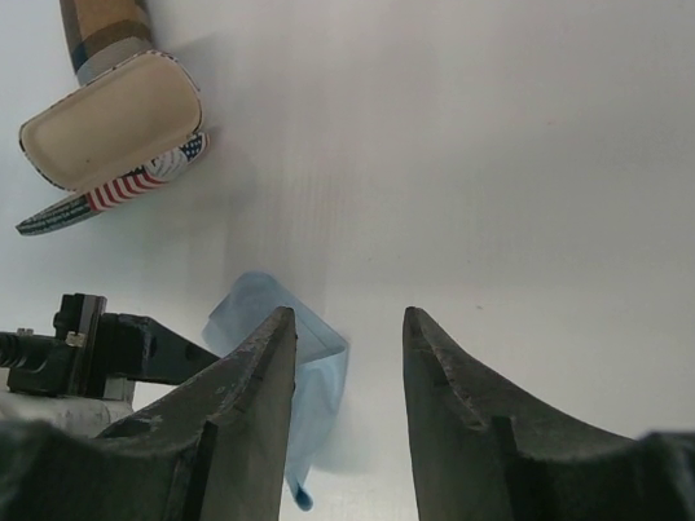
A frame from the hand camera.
[INFO] depth reading for the light blue cloth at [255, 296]: 334mm
[INFO] the light blue cloth left-right offset from the gripper axis: left: 57mm
